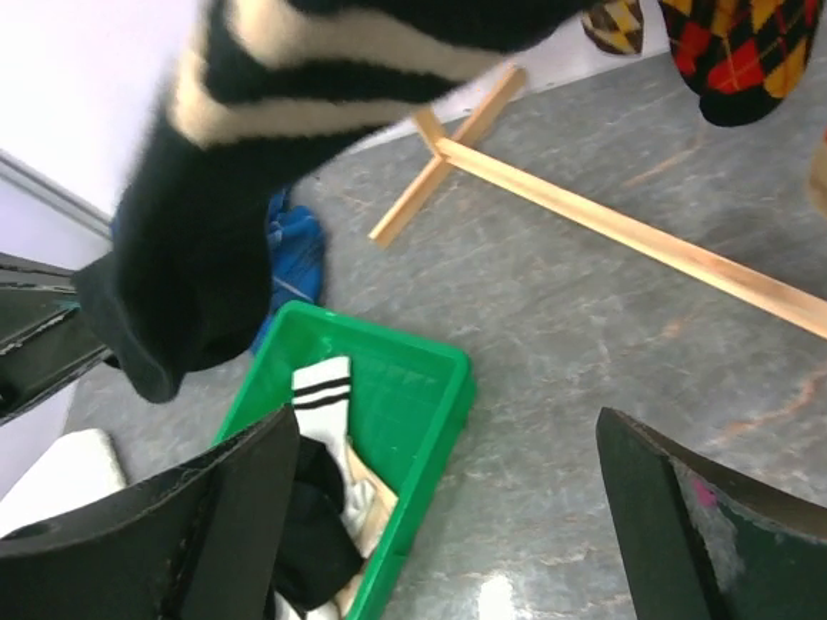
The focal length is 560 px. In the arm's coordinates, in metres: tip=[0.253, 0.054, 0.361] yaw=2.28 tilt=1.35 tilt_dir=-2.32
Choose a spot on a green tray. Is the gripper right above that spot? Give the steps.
Green tray: at (414, 389)
Going straight down, the gripper lands at: (638, 549)
Error right in the image ≈ -0.198 m
Error up in the image ≈ 0.164 m
Image right, in the arm's axes = (cos(yaw), sin(yaw)) = (cos(2.28), sin(2.28)) = (-0.651, 0.759)
Image up, in the arm's axes = (-sin(yaw), cos(yaw)) = (-0.759, -0.651)
Move = error right × image right + error up × image up = -0.198 × (-0.651, 0.759) + 0.164 × (-0.759, -0.651) = (0.004, -0.257) m
Target = tip + move = (0.253, 0.054) + (0.004, -0.257) = (0.257, -0.203) m
Distance to move = √(0.004² + (-0.257)²) = 0.257 m
Lined up (within 0.02 m)? 0.257 ≥ 0.02, so no
